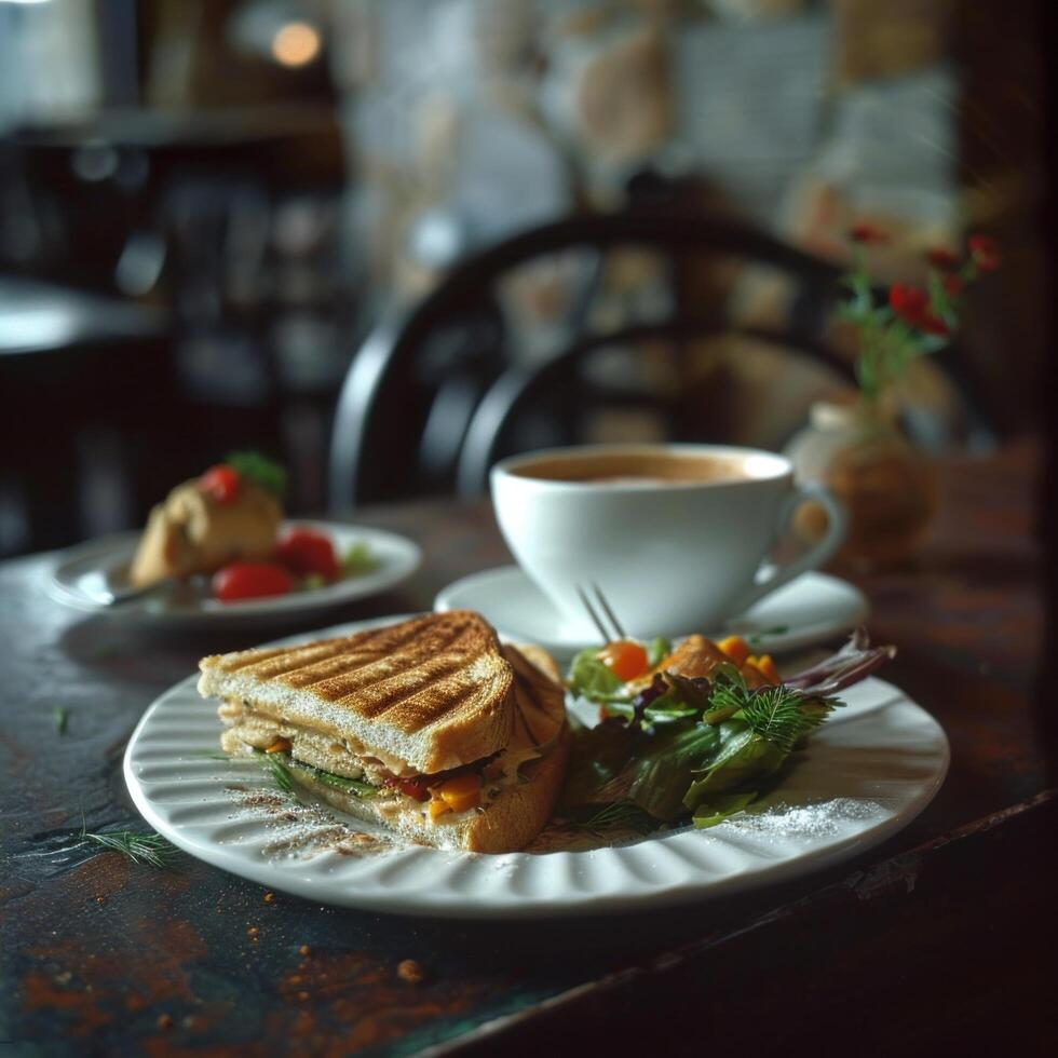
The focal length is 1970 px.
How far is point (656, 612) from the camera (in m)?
0.77
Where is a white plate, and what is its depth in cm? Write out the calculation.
Location: (558, 883)
Endpoints: (157, 825), (934, 792)
Apparent size = √((934 - 157)² + (825 - 792)²) = 778 px
Physical size ≈ 21.5 cm
Distance = focal length × physical size / apparent size = 1970 × 21.5 / 778 = 54.4 cm
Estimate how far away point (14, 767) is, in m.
0.66
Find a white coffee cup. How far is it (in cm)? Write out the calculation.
Location: (656, 529)
Endpoints: (498, 519), (841, 539)
Apparent size = √((841 - 498)² + (539 - 519)²) = 344 px
Physical size ≈ 13.4 cm
Distance = focal length × physical size / apparent size = 1970 × 13.4 / 344 = 76.7 cm
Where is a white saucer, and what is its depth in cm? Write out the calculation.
Location: (567, 637)
Endpoints: (434, 608), (865, 614)
Apparent size = √((865 - 434)² + (614 - 608)²) = 431 px
Physical size ≈ 17.3 cm
Distance = focal length × physical size / apparent size = 1970 × 17.3 / 431 = 79.1 cm
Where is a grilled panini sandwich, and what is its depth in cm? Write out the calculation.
Location: (406, 727)
Endpoints: (199, 681), (565, 759)
Apparent size = √((565 - 199)² + (759 - 681)²) = 374 px
Physical size ≈ 11.3 cm
Distance = focal length × physical size / apparent size = 1970 × 11.3 / 374 = 59.5 cm
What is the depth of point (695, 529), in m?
0.75
